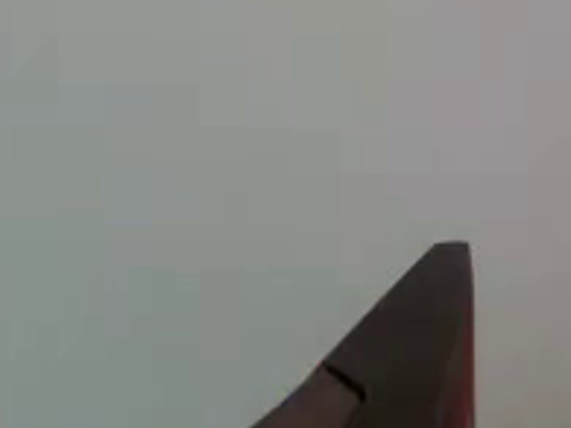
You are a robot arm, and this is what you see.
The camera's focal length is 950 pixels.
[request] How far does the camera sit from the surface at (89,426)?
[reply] Approximately 19.7 cm.
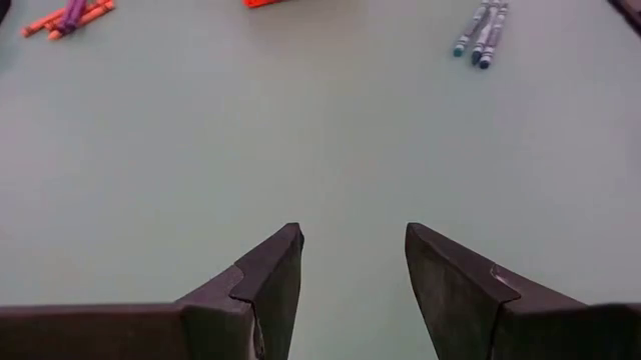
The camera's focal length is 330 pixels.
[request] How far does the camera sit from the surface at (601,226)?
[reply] Approximately 21.3 cm.
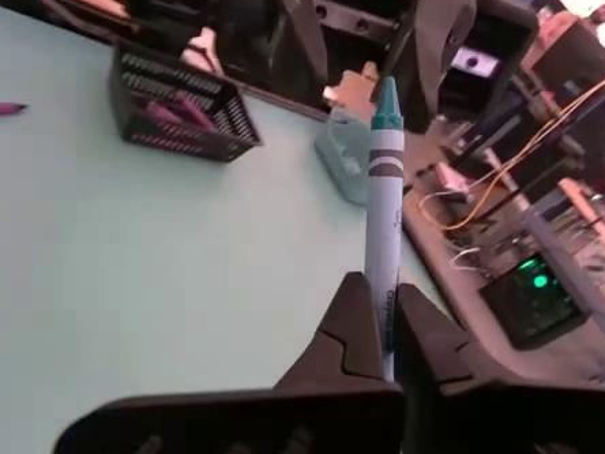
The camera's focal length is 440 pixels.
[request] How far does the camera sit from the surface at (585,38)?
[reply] Approximately 268.4 cm.
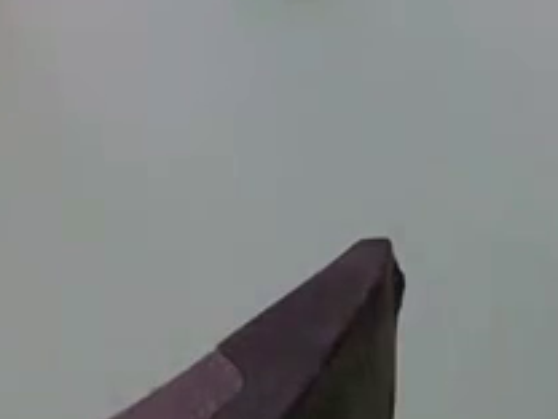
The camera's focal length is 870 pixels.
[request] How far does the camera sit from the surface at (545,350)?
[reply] Approximately 17.5 cm.
